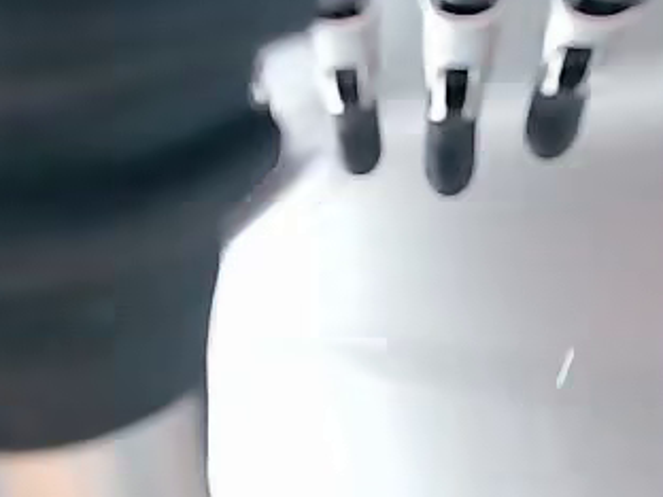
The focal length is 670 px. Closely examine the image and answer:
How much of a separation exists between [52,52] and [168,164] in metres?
0.015

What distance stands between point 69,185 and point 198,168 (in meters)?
0.013

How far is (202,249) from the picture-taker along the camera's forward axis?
7.9 cm

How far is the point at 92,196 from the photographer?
6.9cm

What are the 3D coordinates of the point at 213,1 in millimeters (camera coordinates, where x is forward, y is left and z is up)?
(68, 11, 23)

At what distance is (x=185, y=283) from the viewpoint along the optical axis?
79 millimetres

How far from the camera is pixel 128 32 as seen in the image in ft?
0.211

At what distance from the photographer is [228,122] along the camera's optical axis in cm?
7.6

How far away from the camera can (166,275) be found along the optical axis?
0.077 metres

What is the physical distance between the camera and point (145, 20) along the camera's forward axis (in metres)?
0.065

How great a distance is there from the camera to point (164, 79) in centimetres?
6.9

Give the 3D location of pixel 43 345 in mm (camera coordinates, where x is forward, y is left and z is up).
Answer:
(73, 31, -11)

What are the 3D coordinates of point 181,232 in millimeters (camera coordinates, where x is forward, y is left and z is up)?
(76, 16, 2)

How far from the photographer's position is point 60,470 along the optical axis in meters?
0.080
